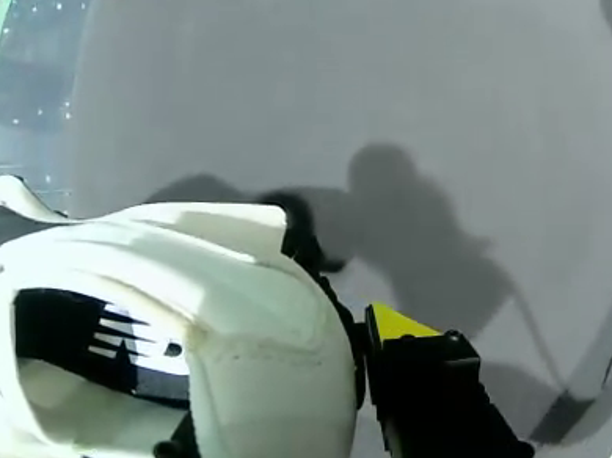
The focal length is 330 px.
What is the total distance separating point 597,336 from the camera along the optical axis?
0.338 meters

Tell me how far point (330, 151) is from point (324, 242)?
101 millimetres

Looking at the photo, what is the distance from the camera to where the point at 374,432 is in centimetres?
40.0

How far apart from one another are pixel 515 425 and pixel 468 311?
24.6 cm

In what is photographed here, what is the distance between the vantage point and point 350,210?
14.27 inches

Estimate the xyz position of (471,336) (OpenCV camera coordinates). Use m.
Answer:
(0.199, 0.141, 0.363)

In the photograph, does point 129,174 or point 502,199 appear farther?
point 129,174

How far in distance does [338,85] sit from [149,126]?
0.245 meters

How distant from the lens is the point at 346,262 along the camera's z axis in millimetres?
371

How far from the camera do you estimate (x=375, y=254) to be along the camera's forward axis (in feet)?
1.199

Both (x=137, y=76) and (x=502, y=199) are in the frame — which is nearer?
(x=502, y=199)

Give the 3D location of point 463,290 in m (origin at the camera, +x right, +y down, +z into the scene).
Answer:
(0.182, 0.078, 0.357)

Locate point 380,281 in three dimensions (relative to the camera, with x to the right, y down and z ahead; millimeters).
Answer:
(83, 61, 369)

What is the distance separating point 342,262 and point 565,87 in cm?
36.6

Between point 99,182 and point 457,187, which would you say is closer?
point 457,187

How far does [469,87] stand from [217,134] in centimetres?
30.2

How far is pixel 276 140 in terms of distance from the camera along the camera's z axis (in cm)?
36.3

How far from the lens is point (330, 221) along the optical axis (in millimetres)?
367

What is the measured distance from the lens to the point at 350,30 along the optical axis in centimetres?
33.3

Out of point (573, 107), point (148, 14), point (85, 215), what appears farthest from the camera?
point (85, 215)

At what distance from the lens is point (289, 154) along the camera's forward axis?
1.191 ft

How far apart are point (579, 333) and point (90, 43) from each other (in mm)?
860

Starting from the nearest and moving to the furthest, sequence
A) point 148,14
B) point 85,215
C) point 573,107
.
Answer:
1. point 573,107
2. point 148,14
3. point 85,215
